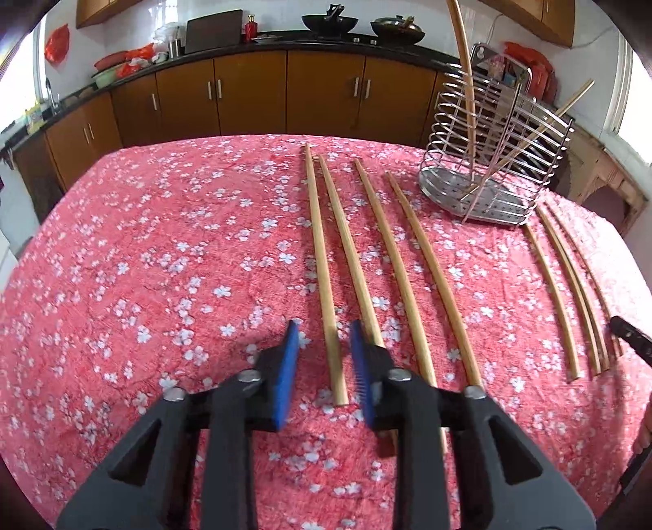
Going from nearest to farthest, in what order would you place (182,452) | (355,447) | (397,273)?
(182,452)
(355,447)
(397,273)

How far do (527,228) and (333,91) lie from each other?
1174 mm

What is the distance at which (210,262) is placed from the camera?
15.4 cm

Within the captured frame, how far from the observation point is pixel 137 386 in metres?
0.096

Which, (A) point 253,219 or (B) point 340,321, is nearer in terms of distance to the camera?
(B) point 340,321

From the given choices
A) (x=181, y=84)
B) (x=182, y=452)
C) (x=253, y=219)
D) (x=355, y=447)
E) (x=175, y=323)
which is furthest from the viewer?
(x=181, y=84)

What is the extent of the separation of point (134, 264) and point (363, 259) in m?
0.167

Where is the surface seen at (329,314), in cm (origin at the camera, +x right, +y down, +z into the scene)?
(0.2, 2.7, 13.4)

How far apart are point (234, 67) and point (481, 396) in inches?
55.15

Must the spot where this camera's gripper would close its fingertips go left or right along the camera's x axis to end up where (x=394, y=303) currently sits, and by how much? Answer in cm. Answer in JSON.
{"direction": "right", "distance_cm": 4.2}

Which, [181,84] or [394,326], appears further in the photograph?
[181,84]

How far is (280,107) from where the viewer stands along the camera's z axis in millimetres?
1093

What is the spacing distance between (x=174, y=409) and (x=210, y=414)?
12 mm

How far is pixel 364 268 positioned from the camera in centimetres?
16.1

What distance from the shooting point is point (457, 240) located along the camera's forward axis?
0.188m

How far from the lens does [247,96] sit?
3.370 ft

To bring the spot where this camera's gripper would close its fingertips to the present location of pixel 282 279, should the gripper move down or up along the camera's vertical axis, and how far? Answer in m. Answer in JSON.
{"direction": "up", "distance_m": 0.026}

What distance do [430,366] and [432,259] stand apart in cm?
7.8

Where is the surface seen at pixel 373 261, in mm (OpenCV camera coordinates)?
(32, -2, 165)

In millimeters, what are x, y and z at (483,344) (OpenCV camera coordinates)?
(99, 50, 129)

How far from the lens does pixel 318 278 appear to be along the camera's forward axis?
0.150 m

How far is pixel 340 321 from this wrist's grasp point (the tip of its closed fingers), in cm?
1.1

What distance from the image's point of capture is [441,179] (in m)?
0.214

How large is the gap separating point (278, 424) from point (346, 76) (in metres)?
1.323

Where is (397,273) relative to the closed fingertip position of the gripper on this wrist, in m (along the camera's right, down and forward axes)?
(0.046, -0.029, 0.025)

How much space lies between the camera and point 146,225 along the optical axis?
17.3 cm

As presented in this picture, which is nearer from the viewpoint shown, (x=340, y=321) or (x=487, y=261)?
(x=340, y=321)
